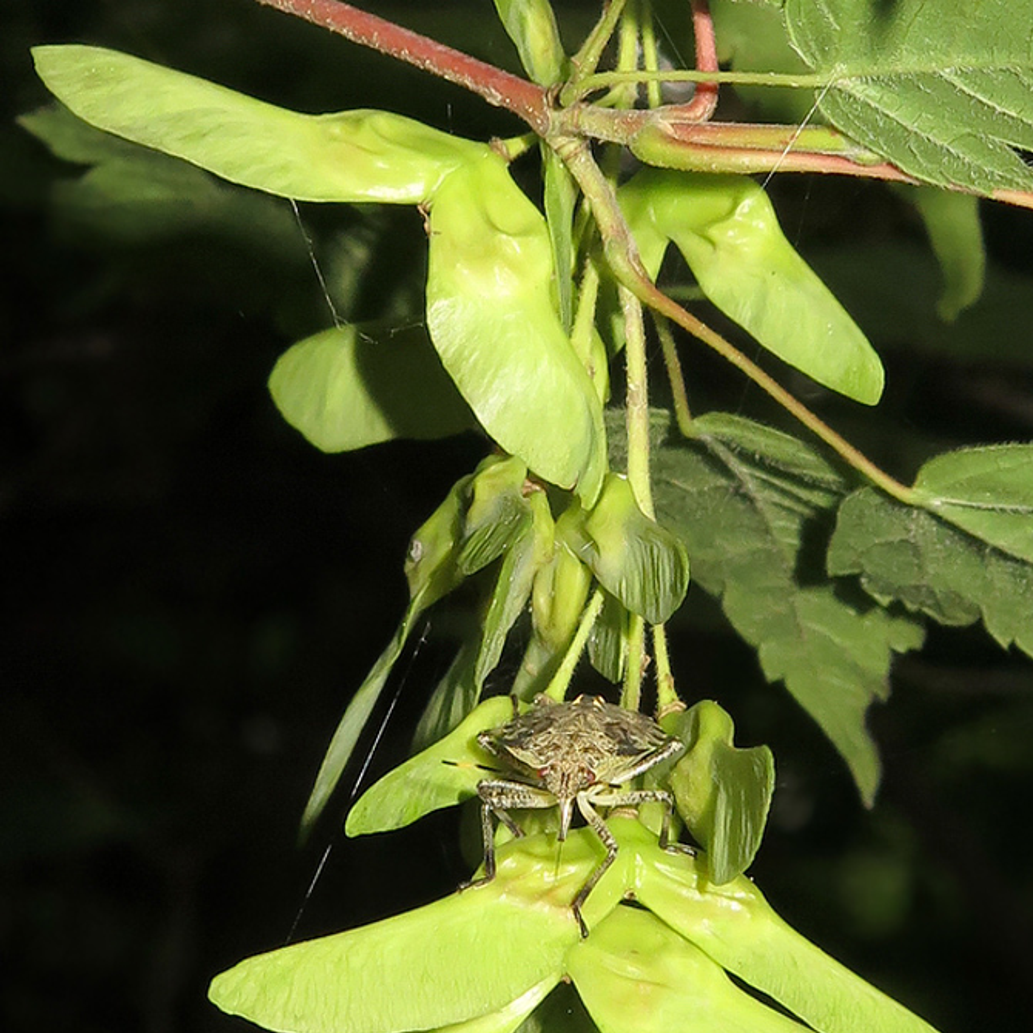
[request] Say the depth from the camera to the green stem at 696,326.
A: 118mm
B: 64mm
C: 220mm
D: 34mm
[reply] A
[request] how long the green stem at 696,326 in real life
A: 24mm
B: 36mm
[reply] A
